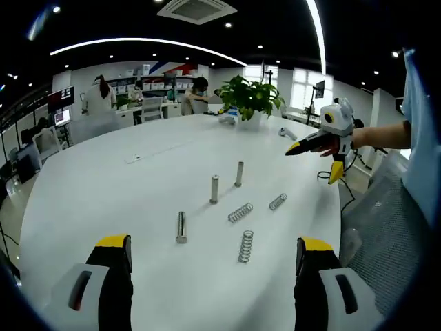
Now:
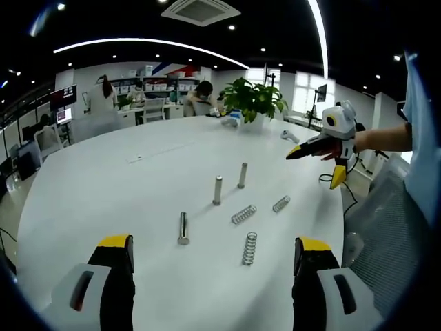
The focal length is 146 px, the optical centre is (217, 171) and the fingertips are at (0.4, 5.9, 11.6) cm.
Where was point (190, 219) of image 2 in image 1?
[188, 218]
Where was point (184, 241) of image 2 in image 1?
[182, 240]
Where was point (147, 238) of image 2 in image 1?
[146, 238]
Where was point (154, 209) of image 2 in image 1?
[151, 208]
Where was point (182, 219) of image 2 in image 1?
[180, 218]
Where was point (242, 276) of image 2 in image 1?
[238, 273]
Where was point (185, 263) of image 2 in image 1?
[184, 261]
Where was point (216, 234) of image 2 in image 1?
[213, 232]
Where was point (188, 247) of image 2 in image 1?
[186, 246]
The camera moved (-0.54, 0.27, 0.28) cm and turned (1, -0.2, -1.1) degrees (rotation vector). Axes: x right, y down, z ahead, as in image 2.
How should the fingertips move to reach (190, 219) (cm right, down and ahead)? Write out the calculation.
In image 1: (188, 218)
Lens distortion: small
Corrected for the turn = (188, 218) rotated by (-1, 0.2, 1.1) degrees = (187, 220)
Parallax in x = 187 - 190 = -3 px, too small to triangulate
Estimated depth: about 23.3 cm
Right of the camera: about -4.4 cm
Down from the camera: about 8.0 cm
From the fingertips = (right, down, depth) - fingertips = (-4.4, 8.0, 23.3) - (0.4, 5.9, 11.6) = (-4.8, 2.1, 11.7) cm
Between the fingers? no
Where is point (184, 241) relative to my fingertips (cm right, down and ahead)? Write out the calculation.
In image 1: (182, 240)
Lens distortion: small
Corrected for the turn = (182, 240) rotated by (-1, 0.2, 1.1) degrees = (181, 242)
Parallax in x = 181 - 184 = -3 px, too small to triangulate
Estimated depth: about 18.5 cm
Right of the camera: about -4.6 cm
Down from the camera: about 9.9 cm
From the fingertips = (right, down, depth) - fingertips = (-4.6, 9.9, 18.5) - (0.4, 5.9, 11.6) = (-5.0, 4.0, 6.9) cm
Between the fingers? no
